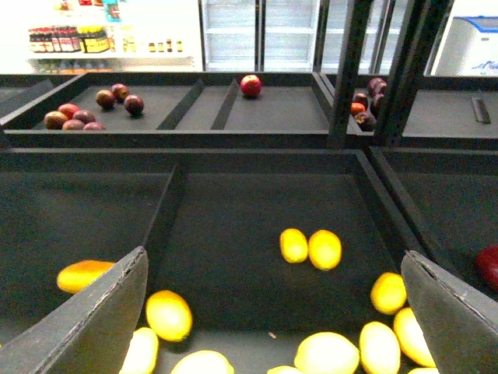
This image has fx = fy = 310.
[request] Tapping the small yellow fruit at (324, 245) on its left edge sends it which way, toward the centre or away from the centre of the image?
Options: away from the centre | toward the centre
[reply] away from the centre
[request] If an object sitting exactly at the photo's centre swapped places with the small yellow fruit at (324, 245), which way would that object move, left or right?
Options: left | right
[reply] right
